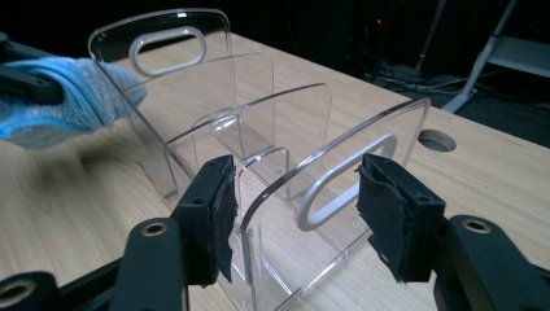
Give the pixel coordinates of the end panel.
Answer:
(336, 149)

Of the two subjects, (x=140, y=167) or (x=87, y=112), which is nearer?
(x=87, y=112)

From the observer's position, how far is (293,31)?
158.4 centimetres

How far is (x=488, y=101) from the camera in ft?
5.619

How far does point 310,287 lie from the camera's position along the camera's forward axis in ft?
0.736

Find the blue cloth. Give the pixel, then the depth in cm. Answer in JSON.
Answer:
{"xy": [70, 83], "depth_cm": 21.6}

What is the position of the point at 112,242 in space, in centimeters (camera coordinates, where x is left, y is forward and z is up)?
(14.5, 25.0, -7.8)

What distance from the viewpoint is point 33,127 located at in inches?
8.59

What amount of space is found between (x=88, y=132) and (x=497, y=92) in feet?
7.179

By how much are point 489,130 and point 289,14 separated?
1354 mm

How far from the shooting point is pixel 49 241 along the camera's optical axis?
250 millimetres

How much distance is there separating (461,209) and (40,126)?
0.388m

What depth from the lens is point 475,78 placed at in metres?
1.633

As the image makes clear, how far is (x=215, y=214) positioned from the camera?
7.2 cm

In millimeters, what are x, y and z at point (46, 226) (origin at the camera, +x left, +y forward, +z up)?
(214, 262, -66)

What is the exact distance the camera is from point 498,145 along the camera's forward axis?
0.366 metres

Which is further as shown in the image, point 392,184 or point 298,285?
point 298,285

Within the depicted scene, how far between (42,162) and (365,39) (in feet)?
5.734
